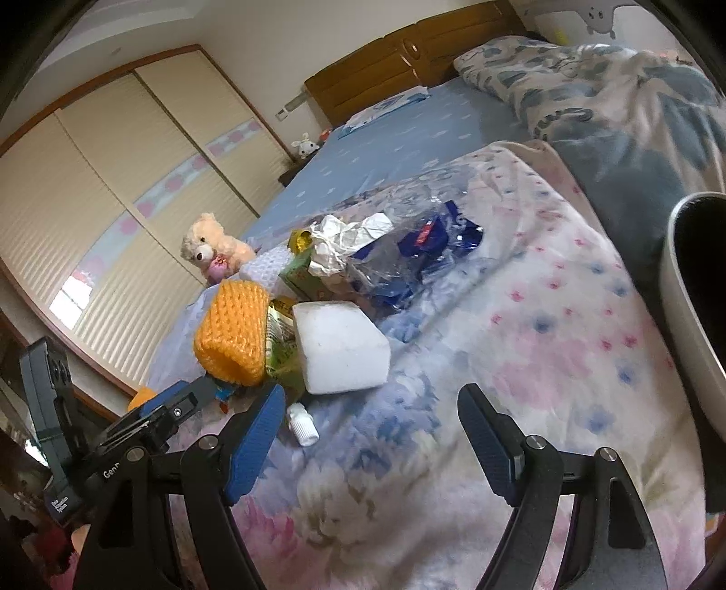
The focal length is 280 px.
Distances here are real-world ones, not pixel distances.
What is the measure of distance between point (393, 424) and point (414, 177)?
33.3 cm

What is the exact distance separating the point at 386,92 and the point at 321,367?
7.432 ft

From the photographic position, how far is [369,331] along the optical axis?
16.5 cm

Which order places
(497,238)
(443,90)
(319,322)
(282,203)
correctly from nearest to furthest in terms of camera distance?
(319,322)
(497,238)
(282,203)
(443,90)

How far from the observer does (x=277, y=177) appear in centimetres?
218.7

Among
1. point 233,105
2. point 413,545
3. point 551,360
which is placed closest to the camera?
point 413,545

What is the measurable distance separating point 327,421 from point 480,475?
10.8cm

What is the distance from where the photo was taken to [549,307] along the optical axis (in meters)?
0.140

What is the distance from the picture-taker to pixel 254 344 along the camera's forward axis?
196mm

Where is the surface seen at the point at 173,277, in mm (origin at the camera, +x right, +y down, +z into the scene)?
(-1131, -194, 1321)

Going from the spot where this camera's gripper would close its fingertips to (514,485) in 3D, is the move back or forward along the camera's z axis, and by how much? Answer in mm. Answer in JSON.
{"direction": "back", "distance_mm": 71}

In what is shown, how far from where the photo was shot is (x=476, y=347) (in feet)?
0.505

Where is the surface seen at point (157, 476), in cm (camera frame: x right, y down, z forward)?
(-6.4, 5.0, 5.5)

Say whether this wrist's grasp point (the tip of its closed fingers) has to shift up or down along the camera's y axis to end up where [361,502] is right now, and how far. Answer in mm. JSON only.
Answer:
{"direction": "down", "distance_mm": 69}

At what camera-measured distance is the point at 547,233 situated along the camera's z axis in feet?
0.540

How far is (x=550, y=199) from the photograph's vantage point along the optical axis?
19.1cm

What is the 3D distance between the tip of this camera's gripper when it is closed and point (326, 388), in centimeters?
3.3

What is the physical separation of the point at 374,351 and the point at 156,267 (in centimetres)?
163.6

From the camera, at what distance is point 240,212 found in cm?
182.0

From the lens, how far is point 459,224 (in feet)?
0.610

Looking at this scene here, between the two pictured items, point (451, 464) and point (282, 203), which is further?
point (282, 203)

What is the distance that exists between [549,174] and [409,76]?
2.029m

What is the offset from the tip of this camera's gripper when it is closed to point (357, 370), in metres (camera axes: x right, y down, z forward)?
(-0.008, -0.004, 0.023)

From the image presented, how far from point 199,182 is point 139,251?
0.690 meters

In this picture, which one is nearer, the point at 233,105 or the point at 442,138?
the point at 442,138

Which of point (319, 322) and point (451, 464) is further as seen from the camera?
point (319, 322)

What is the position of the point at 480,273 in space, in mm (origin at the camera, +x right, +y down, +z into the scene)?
(80, -27, 189)
